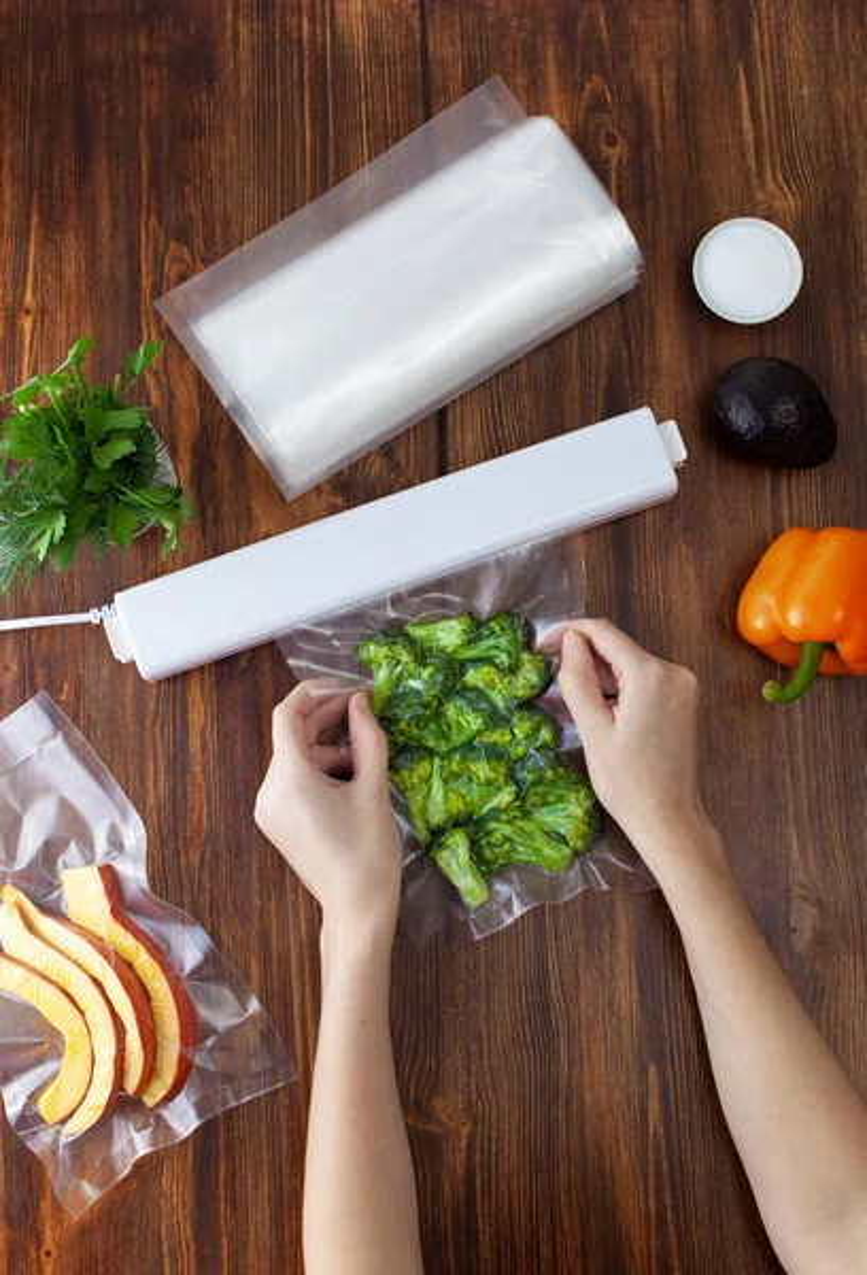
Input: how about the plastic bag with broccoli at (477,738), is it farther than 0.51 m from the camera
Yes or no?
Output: Yes
